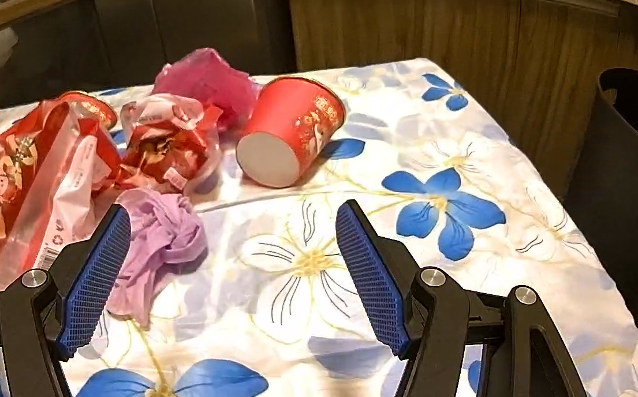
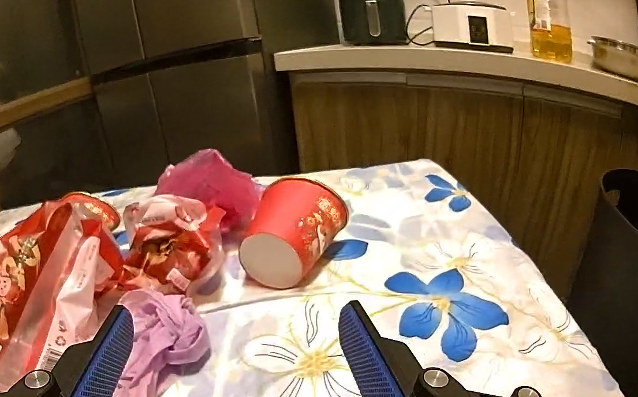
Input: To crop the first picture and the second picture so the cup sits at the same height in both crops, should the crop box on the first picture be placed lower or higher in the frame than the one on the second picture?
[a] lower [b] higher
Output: b
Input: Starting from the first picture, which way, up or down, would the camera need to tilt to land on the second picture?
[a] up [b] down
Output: a
